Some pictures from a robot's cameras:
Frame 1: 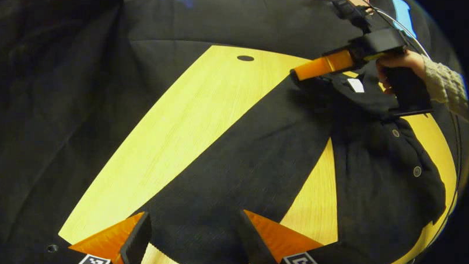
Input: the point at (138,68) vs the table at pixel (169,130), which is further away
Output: the point at (138,68)
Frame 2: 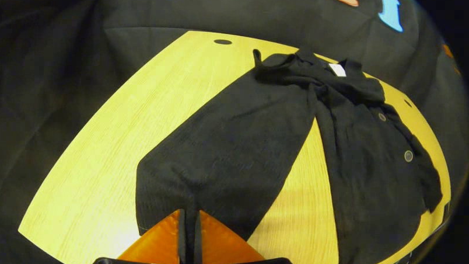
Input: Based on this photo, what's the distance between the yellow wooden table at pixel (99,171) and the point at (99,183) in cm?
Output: 1.4 centimetres
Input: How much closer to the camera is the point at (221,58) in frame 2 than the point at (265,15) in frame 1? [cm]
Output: 22.0 centimetres
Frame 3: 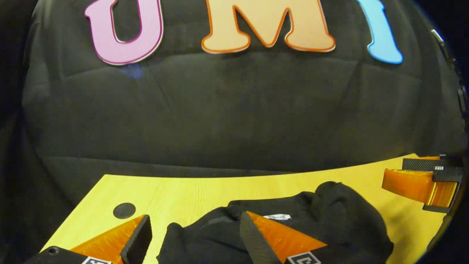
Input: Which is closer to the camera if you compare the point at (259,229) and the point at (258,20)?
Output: the point at (259,229)
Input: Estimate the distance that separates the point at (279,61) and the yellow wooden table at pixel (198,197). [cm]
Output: 39.5 centimetres
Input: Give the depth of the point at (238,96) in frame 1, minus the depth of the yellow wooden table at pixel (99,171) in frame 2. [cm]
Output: 20.2 centimetres
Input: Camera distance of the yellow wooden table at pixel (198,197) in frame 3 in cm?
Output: 35.6 centimetres
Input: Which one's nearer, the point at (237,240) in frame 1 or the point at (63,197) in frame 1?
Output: the point at (237,240) in frame 1
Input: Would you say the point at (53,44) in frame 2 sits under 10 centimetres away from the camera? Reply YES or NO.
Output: NO
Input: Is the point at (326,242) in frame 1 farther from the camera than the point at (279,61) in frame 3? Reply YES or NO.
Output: NO
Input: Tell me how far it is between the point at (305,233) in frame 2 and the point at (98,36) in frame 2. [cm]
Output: 89.6 centimetres
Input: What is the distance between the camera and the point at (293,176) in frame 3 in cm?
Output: 44.4 centimetres
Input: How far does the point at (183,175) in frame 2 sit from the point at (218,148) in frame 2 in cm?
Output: 4.8 centimetres
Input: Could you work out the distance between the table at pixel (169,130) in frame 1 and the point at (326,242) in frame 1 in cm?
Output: 25.7 centimetres
